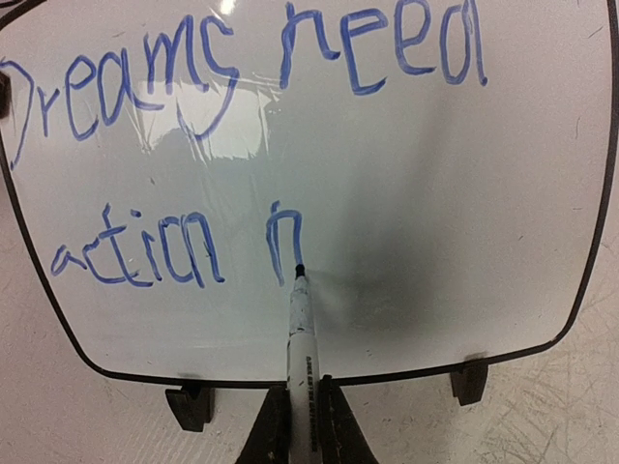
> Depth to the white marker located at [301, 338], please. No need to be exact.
about 105 mm
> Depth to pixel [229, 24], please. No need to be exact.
about 96 mm
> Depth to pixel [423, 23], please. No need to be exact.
about 93 mm
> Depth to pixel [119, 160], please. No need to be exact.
about 117 mm
